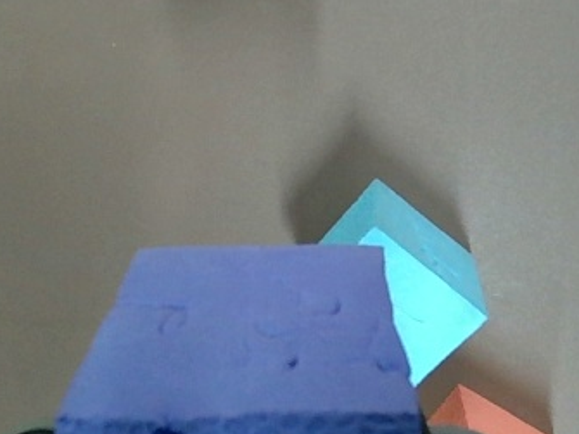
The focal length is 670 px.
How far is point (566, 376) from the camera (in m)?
0.34
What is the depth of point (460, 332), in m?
0.27
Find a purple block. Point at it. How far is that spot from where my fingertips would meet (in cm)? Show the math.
Where the fingertips would meet: at (258, 409), depth ≈ 16.4 cm
Purple block: at (239, 421), depth ≈ 10.5 cm
Ahead = object depth − fingertip depth = 10.5 − 16.4 = -5.9 cm
Right of the fingertips ≈ 0.1 cm
Down from the fingertips ≈ -2.1 cm
Straight-line distance = √(ahead² + right² + down²) = √((-5.9)² + 0.1² + (-2.1)²) = 6.3 cm
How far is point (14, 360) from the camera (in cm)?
37.4
